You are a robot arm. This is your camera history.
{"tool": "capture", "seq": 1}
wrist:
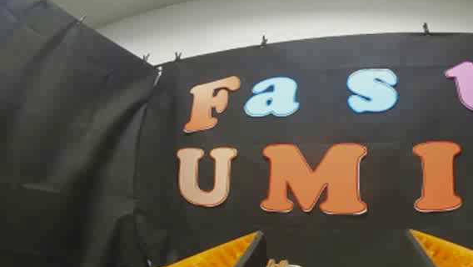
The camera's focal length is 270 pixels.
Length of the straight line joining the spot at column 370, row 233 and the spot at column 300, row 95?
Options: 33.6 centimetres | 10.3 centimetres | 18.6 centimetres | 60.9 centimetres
60.9 centimetres
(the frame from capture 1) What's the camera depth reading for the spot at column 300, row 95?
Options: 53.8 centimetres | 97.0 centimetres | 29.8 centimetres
97.0 centimetres
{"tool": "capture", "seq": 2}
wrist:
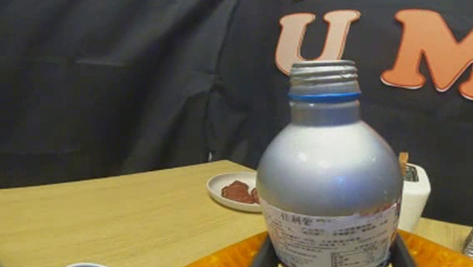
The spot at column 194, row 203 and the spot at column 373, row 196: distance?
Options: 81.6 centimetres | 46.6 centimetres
46.6 centimetres
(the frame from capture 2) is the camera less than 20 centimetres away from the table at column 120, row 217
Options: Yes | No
No
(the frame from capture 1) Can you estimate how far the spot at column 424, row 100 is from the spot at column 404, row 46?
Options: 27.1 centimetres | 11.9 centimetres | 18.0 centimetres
27.1 centimetres
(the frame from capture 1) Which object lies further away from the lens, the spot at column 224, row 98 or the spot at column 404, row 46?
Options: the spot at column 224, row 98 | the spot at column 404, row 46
the spot at column 224, row 98
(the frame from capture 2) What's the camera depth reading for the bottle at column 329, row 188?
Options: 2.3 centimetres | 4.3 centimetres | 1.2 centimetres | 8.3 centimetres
8.3 centimetres
